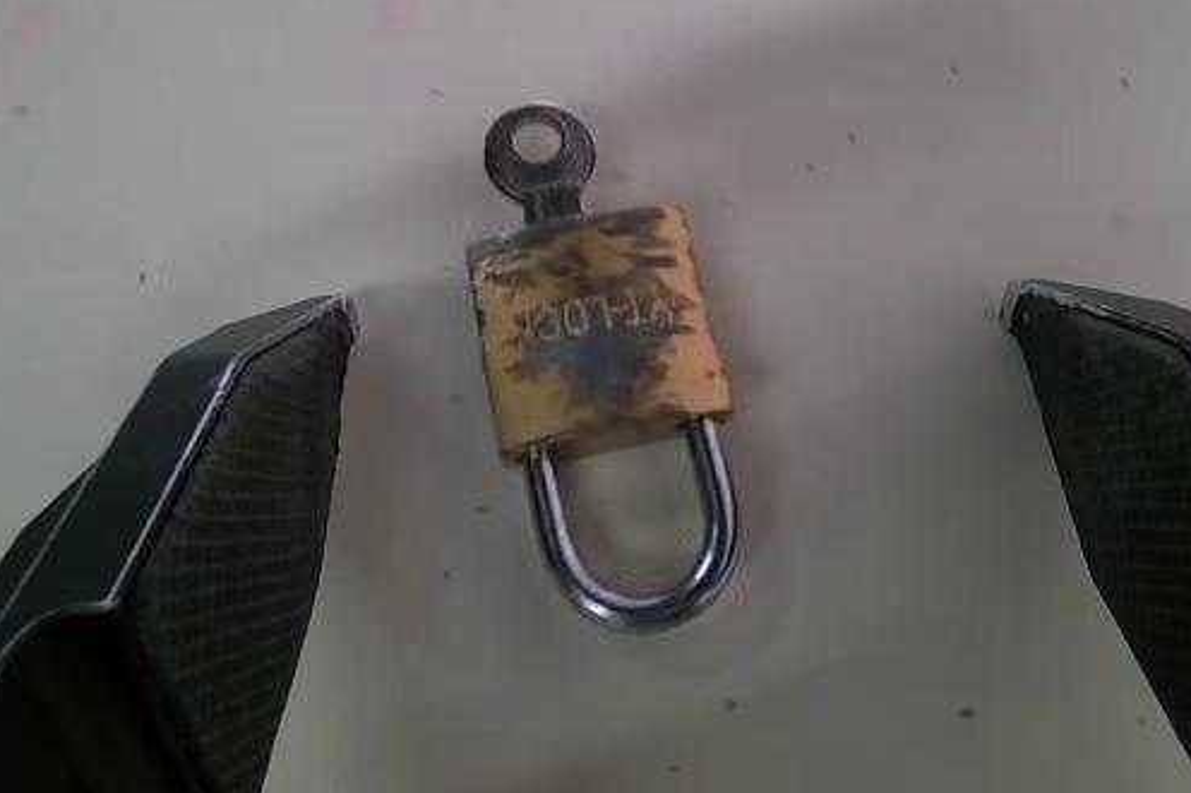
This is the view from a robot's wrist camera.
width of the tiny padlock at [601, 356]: 0.023 m.
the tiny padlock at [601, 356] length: 0.057 m.
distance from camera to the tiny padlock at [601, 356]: 0.092 m.
